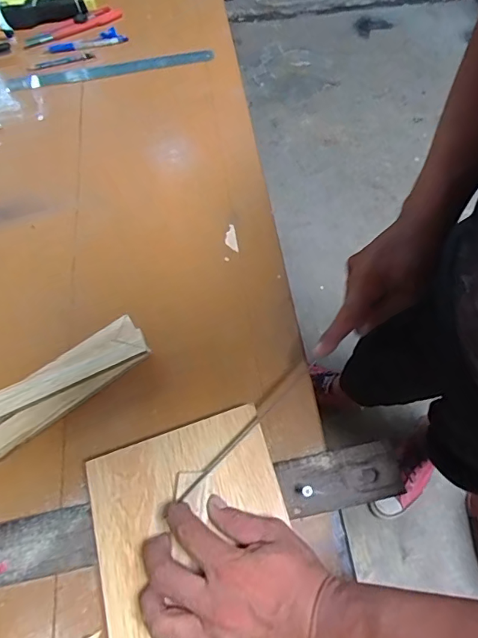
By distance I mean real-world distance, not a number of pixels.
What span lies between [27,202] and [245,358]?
36.2 centimetres

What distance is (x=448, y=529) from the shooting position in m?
1.12

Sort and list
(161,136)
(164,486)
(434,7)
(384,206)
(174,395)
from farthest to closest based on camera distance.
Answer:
(434,7) > (384,206) > (161,136) > (174,395) > (164,486)

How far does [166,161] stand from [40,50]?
350 mm

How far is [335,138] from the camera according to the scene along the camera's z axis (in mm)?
1625

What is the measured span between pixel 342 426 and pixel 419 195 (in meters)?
0.86

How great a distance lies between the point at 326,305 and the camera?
1365 millimetres

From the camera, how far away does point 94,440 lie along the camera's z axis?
1.597 ft

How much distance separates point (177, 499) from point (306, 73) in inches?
72.41

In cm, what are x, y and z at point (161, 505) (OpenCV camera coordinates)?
(-6.3, 15.5, 43.0)

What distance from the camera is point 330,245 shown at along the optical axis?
4.679 ft

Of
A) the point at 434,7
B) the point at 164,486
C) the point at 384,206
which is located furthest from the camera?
the point at 434,7

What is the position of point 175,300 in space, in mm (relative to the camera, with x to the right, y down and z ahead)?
(-71, -27, 545)

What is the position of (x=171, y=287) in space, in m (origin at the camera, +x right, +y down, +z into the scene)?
(-0.076, -0.042, 0.548)

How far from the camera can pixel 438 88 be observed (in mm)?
1686

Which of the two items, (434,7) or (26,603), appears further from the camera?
(434,7)

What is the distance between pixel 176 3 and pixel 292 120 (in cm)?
99.3

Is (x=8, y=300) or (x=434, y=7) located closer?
(x=8, y=300)

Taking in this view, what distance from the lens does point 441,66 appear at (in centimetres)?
173.5

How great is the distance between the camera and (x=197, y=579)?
0.36m

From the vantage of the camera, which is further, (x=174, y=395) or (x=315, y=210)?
(x=315, y=210)

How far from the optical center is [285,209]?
1507 millimetres

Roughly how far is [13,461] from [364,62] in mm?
1971
